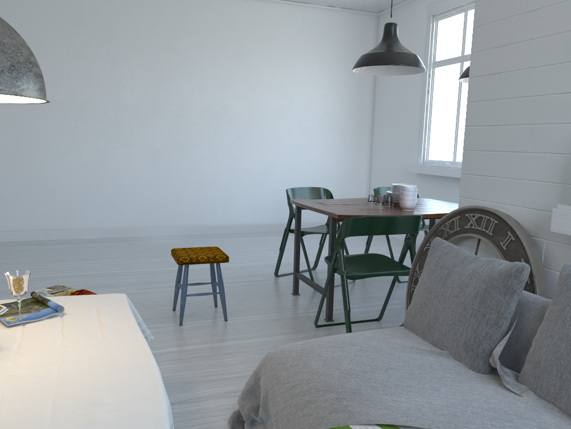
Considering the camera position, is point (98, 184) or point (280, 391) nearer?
point (280, 391)

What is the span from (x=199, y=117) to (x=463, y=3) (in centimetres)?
401

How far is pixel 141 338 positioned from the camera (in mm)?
1946

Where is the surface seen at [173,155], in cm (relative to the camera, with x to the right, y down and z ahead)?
(-171, -90, 774)

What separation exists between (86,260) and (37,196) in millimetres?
1707

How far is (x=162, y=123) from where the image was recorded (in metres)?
7.62

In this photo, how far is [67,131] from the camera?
7177 millimetres

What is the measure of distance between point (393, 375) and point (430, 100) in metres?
6.02

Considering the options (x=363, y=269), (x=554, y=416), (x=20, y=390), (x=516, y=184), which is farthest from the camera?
(x=363, y=269)

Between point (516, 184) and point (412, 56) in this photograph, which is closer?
point (516, 184)

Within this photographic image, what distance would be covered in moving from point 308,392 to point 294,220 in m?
6.54

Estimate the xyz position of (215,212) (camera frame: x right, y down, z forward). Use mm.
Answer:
(-1113, -26, 8088)

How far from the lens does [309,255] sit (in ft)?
22.1

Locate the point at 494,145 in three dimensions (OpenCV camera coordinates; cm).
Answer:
(122, -40, 296)

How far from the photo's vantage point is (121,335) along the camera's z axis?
77.9 inches

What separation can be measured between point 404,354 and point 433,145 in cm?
559

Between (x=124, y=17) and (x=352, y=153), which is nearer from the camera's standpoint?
(x=124, y=17)

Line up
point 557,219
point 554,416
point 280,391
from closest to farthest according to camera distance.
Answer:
point 554,416, point 280,391, point 557,219

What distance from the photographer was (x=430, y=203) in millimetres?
4981

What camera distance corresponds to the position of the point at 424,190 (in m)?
7.47

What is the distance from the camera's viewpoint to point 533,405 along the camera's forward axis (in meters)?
1.84

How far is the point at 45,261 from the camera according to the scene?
5986mm

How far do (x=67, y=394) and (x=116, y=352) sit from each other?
12.4 inches
